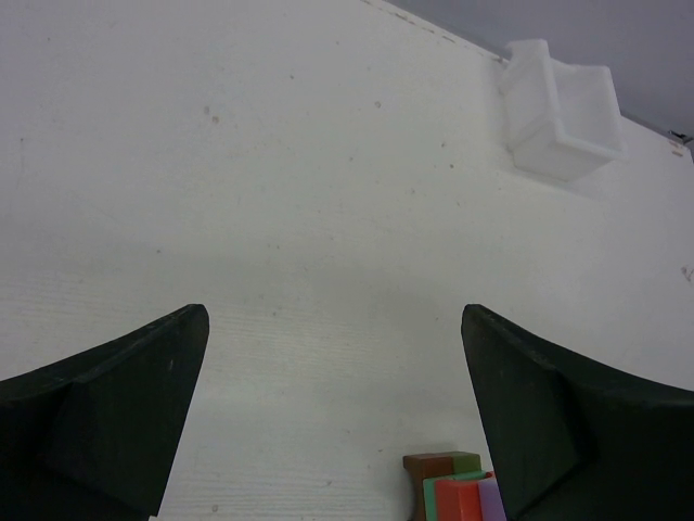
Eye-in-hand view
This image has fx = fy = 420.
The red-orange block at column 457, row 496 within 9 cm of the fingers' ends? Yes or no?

no

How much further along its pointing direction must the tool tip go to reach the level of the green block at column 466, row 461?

2.9 cm

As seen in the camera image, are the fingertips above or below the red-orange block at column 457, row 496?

above

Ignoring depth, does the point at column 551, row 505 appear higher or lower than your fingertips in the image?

lower

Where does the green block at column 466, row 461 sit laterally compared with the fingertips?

right by 10.3 cm

